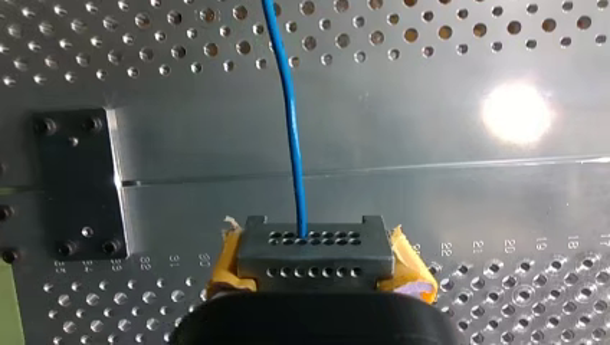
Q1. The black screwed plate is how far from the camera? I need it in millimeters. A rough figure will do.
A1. 282 millimetres

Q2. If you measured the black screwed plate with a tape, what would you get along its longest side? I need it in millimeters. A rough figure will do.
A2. 96 millimetres

